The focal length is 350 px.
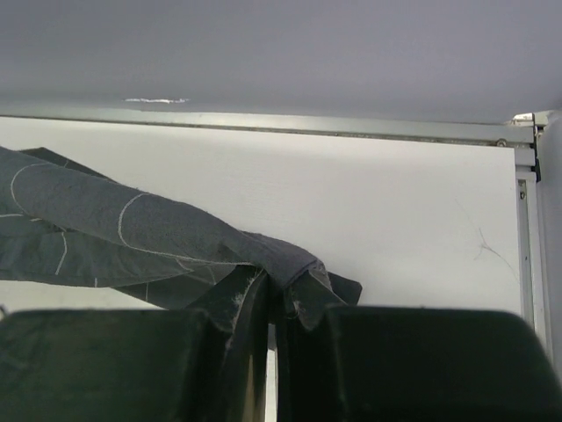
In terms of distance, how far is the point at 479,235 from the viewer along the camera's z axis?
0.371 meters

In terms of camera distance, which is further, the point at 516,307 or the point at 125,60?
the point at 125,60

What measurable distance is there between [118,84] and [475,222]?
0.468m

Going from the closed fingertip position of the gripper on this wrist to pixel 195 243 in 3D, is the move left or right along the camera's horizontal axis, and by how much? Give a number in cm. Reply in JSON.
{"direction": "left", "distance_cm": 2.7}

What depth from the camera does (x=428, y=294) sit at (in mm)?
361

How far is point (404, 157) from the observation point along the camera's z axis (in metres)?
0.409

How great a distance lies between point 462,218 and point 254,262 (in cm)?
34.0

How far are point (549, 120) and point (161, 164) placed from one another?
0.478 meters

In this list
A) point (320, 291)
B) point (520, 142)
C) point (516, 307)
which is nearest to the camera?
point (320, 291)

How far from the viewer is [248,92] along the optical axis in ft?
1.406

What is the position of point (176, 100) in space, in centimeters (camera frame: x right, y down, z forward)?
(-14.0, -14.7, 46.9)

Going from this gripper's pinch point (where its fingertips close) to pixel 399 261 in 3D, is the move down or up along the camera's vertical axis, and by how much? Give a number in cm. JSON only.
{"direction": "down", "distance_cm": 3.9}

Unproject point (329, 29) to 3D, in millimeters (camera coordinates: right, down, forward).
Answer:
(47, -165, 316)

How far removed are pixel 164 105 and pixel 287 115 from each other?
0.567 ft

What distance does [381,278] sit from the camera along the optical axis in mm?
373

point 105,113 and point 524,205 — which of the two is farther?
point 105,113

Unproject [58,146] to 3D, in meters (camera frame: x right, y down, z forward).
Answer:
(-0.311, -0.087, 0.481)

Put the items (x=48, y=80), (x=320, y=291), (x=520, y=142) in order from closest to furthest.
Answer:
(x=320, y=291) < (x=520, y=142) < (x=48, y=80)

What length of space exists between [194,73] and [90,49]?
11.8 cm

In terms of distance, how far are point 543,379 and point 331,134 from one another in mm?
428

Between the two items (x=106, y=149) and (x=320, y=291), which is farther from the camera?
(x=106, y=149)

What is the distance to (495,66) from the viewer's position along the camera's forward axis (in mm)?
335

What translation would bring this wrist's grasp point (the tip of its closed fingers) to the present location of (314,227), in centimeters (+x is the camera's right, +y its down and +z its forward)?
(4.4, 0.3, 25.0)

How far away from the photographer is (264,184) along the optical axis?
0.424m

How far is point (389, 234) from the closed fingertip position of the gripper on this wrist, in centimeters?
26.8

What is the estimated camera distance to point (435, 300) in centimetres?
35.8

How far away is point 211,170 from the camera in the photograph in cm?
43.9
